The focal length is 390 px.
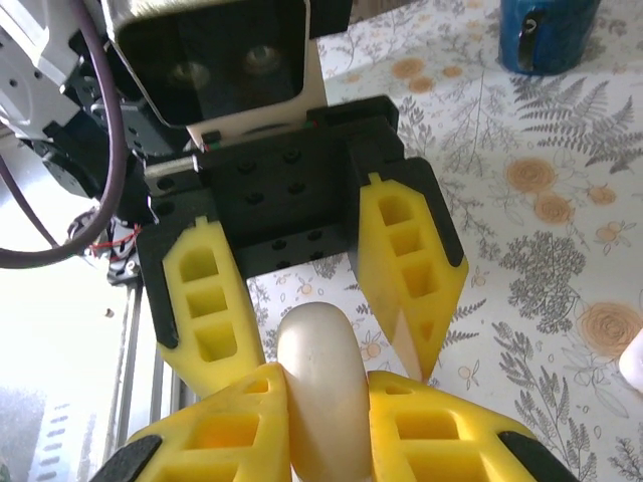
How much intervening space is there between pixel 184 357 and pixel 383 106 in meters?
0.11

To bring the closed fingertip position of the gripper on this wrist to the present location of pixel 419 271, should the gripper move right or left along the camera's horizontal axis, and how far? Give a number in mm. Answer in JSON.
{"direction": "right", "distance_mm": 28}

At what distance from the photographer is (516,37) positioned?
379mm

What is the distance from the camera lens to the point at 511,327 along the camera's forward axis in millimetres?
284

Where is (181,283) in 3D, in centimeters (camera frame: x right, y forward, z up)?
(-4.1, 11.3, -1.2)

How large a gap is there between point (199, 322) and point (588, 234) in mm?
313

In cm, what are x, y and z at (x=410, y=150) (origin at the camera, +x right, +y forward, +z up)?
(8.9, 40.5, 9.3)

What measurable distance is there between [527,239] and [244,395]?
303 millimetres

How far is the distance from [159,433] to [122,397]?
33.0 centimetres

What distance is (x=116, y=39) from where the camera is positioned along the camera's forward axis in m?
0.08

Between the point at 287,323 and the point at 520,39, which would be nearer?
the point at 287,323

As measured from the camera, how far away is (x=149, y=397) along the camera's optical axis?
330 mm

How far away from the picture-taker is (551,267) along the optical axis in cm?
30.0

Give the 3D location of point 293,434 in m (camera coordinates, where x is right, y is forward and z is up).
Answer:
(-0.006, 0.079, -0.039)

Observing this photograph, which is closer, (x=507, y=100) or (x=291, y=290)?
(x=291, y=290)

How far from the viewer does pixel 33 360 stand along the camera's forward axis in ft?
1.28

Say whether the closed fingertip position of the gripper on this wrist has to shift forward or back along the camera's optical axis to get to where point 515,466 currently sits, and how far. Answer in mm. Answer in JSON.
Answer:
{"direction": "back", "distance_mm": 39}

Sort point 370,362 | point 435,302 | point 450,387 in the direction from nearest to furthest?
point 435,302 → point 450,387 → point 370,362

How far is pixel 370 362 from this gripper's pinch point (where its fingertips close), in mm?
215

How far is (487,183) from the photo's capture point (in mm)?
357

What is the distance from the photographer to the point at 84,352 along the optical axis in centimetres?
37.7

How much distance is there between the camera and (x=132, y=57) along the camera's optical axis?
3.27 inches

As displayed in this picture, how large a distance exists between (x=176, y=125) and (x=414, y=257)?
78mm

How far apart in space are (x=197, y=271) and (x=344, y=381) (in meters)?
0.06

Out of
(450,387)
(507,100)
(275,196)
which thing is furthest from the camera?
(507,100)

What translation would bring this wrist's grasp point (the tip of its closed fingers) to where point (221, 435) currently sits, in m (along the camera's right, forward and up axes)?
(-0.020, -0.021, -0.001)
